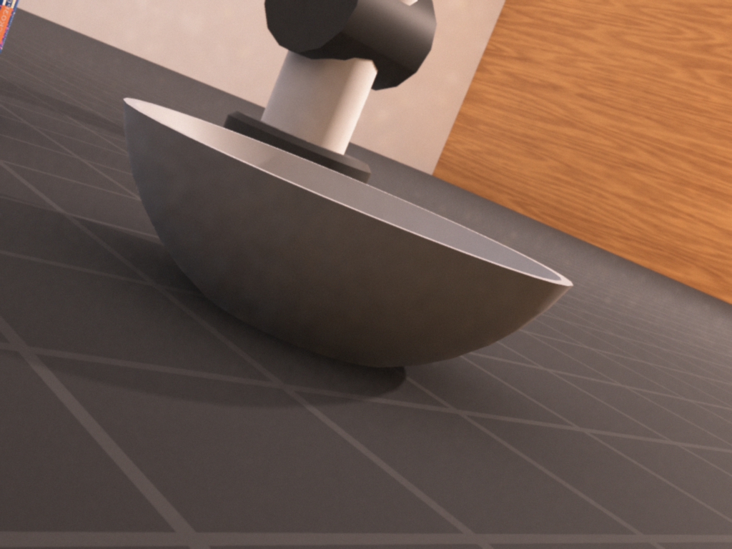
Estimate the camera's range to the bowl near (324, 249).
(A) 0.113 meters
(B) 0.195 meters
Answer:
B
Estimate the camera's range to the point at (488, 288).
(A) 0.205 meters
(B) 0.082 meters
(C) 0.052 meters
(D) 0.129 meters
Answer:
A
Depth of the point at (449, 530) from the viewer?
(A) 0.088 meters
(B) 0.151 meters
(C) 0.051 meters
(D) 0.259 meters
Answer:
B
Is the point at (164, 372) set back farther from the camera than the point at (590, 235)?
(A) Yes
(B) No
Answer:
B
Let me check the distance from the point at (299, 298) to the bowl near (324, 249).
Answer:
0.016 meters.
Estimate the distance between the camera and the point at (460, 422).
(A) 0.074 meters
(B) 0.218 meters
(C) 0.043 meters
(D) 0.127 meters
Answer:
B
